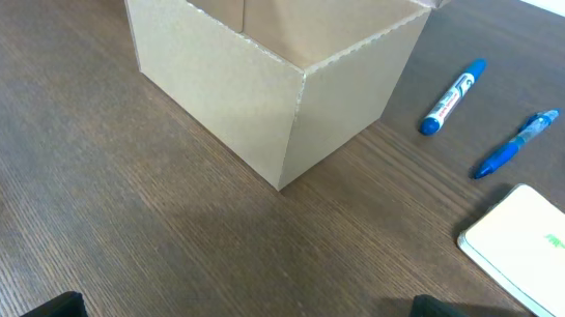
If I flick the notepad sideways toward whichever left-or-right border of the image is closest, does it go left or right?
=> right
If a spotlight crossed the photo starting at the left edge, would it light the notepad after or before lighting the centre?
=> after
